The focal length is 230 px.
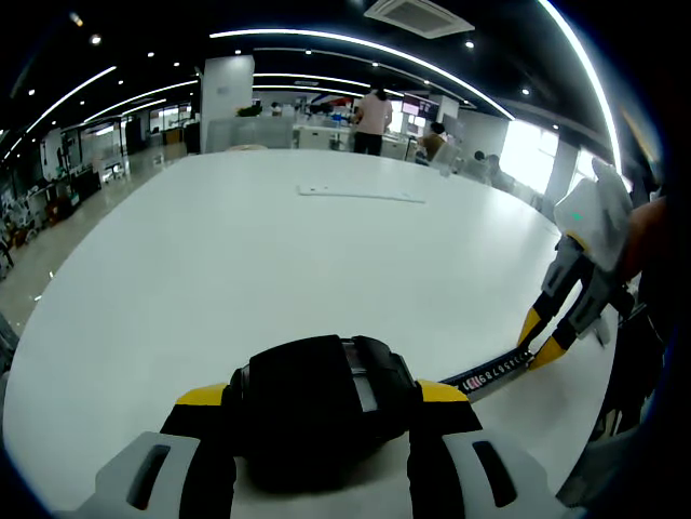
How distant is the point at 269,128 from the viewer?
36.31 inches

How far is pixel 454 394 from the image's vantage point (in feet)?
0.27

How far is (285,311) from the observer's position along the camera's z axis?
19.7 cm

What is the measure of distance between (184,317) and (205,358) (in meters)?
0.05

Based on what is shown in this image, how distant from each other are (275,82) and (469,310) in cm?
680.9

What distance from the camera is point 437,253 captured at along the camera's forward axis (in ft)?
1.03

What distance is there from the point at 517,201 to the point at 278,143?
57.14 inches

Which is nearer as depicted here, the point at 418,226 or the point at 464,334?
the point at 464,334

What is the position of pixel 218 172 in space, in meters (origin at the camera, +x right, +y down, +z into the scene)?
(-0.307, -0.278, 0.527)

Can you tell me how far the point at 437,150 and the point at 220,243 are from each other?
3077 mm

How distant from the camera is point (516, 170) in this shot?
3676 mm

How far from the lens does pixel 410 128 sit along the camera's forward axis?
3072 millimetres

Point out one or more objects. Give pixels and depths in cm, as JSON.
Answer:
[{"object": "black rounded tape-measure case", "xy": [314, 422], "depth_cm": 5.7}]

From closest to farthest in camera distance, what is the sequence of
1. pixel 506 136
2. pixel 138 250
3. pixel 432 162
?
1. pixel 138 250
2. pixel 432 162
3. pixel 506 136

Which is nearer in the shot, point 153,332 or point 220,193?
point 153,332

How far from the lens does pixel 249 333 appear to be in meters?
0.17

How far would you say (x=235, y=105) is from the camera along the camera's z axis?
3.85m

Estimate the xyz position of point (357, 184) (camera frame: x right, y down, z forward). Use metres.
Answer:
(0.063, -0.219, 0.525)
